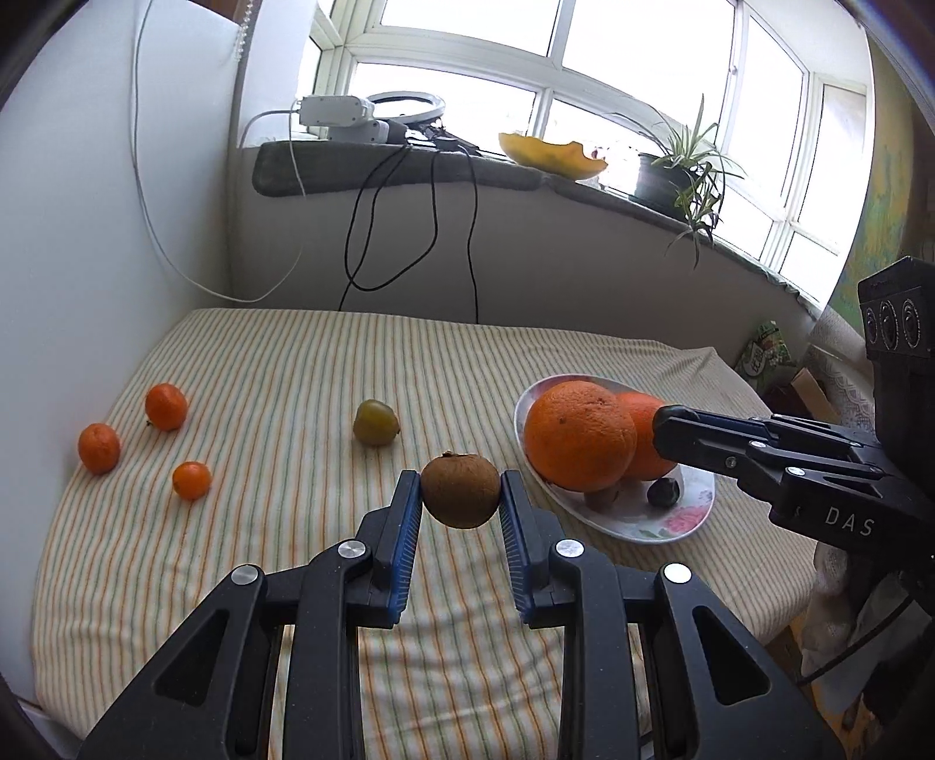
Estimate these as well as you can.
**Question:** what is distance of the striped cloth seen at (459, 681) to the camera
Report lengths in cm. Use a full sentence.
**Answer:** Looking through the camera, the striped cloth seen at (459, 681) is about 13.2 cm away.

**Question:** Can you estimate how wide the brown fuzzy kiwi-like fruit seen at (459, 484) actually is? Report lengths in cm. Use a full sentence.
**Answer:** Side to side, the width of the brown fuzzy kiwi-like fruit seen at (459, 484) is about 2.5 cm.

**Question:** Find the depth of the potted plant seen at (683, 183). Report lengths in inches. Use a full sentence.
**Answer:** Relative to the camera, the potted plant seen at (683, 183) sits at a depth of 17.9 in.

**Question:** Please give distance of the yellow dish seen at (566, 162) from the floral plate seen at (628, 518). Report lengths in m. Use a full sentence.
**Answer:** The distance from the yellow dish seen at (566, 162) to the floral plate seen at (628, 518) is 0.495 m.

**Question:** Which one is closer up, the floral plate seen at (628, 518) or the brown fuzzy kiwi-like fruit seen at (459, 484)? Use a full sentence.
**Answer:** Out of the floral plate seen at (628, 518) and the brown fuzzy kiwi-like fruit seen at (459, 484), closest to the camera is the brown fuzzy kiwi-like fruit.

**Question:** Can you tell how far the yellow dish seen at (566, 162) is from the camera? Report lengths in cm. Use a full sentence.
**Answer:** The camera sees the yellow dish seen at (566, 162) at a depth of 45.3 cm.

